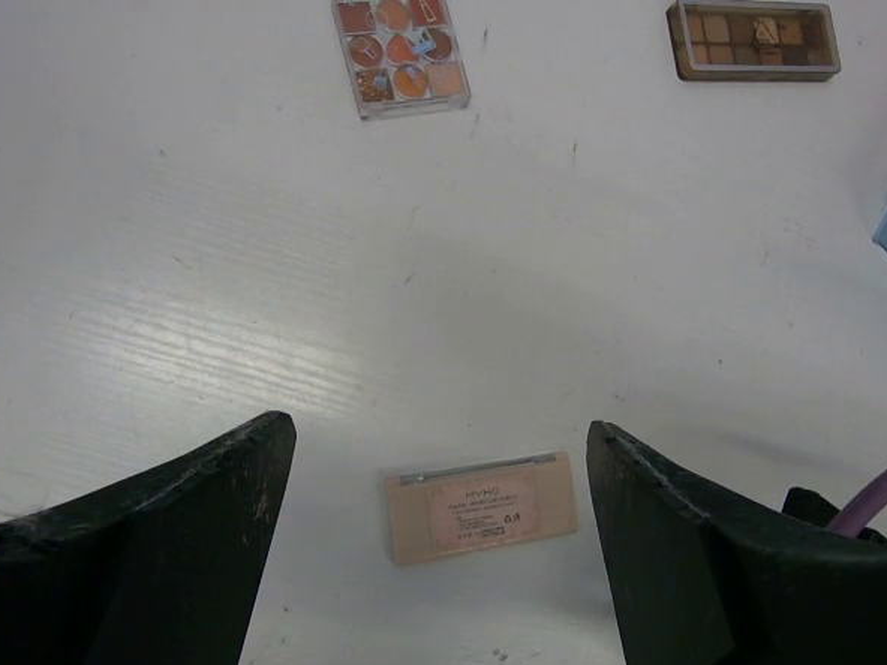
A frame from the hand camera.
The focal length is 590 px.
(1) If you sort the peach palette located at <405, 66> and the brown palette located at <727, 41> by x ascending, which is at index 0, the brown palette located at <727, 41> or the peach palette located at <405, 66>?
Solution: The peach palette
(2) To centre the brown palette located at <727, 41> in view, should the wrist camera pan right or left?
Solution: Right
